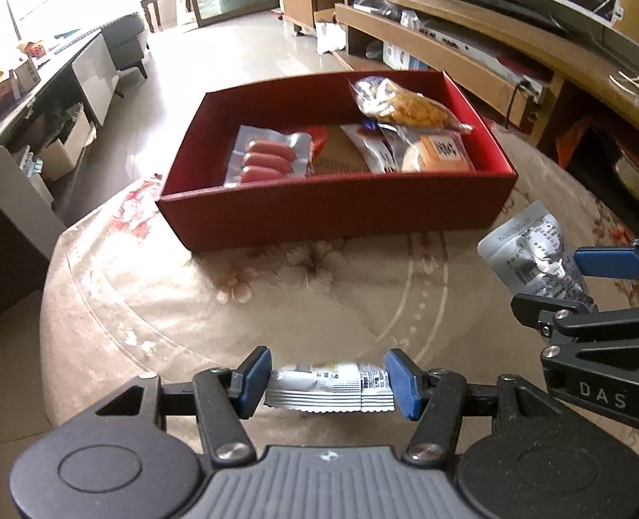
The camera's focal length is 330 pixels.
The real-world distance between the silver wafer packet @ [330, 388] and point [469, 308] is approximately 15.2 cm.
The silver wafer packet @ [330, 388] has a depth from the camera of 13.6 cm.
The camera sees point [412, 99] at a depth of 27.3 cm.
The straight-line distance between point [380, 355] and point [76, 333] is 28.1 cm.
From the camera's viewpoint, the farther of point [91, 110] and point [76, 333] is point [91, 110].
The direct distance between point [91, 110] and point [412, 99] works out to 105.3 cm.
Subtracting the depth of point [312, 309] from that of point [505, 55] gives 16.9 cm.
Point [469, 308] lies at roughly 23.7 cm from the camera.
